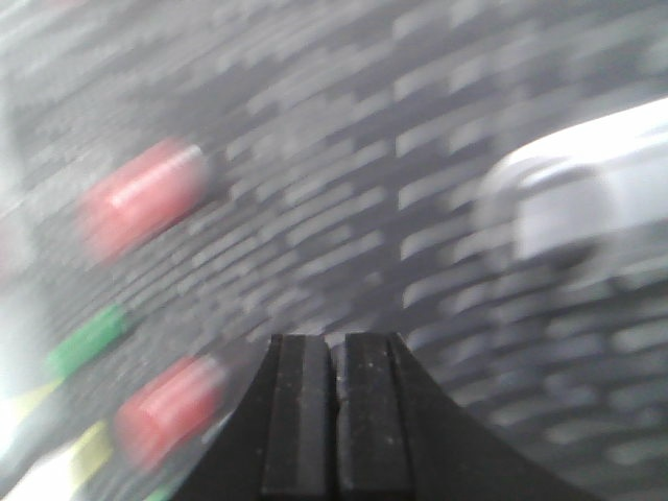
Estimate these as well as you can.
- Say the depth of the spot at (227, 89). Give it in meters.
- 0.234m
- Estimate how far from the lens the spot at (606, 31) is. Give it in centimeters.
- 14.5cm
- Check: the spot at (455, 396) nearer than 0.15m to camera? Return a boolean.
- false
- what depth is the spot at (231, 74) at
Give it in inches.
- 9.0in
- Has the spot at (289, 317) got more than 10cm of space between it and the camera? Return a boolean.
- true
